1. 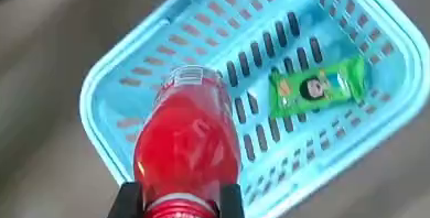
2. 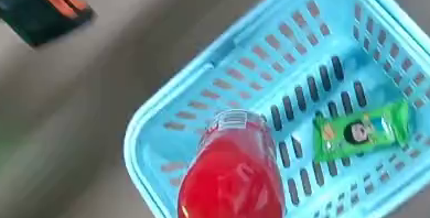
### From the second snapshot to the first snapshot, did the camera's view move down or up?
down

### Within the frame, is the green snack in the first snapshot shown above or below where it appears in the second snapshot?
above

